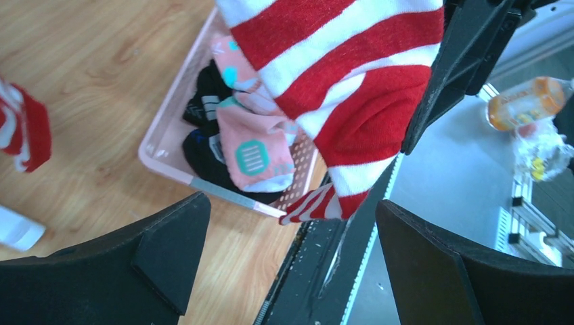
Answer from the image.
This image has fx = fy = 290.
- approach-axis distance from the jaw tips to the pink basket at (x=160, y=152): 0.186 metres
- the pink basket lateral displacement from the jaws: 0.183 metres left
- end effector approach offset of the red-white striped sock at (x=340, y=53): 0.028 metres
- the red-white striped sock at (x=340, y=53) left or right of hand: right
